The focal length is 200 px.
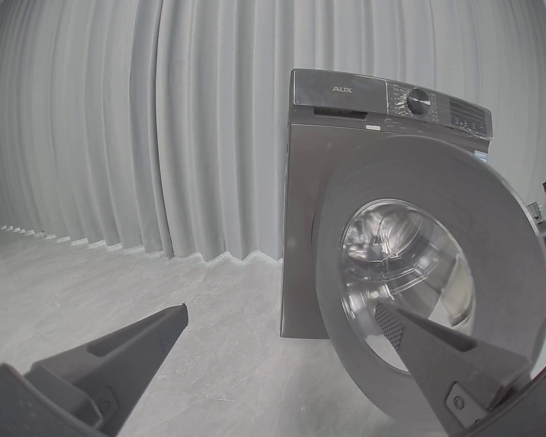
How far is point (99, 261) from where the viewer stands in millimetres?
1020

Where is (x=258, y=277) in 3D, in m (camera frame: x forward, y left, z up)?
(1.029, 0.078, -0.303)

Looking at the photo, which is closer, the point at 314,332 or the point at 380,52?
the point at 314,332

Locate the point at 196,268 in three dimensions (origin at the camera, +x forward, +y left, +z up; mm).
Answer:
(1065, 423, -280)

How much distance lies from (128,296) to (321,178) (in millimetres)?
996

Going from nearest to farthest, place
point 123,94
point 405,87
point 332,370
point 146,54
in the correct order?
1. point 405,87
2. point 332,370
3. point 146,54
4. point 123,94

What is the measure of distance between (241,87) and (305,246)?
773mm

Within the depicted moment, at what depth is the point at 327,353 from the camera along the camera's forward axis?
2.049 ft

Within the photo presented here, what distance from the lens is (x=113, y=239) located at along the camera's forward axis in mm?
1147

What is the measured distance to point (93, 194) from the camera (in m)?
0.999

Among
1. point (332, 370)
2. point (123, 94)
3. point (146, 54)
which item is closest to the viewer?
point (332, 370)

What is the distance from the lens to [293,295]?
0.584 metres

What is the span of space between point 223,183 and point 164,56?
70.8 centimetres

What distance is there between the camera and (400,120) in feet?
1.229

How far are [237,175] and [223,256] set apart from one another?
1.667 ft

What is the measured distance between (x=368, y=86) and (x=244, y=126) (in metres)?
0.665

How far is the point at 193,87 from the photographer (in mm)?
783

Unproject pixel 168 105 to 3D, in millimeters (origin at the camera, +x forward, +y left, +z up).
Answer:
(817, 504, 533)

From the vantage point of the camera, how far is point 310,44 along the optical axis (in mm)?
716

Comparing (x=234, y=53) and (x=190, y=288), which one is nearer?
(x=234, y=53)

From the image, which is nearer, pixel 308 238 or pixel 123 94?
pixel 308 238

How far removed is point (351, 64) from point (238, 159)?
0.715m

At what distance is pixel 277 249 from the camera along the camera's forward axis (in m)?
1.122
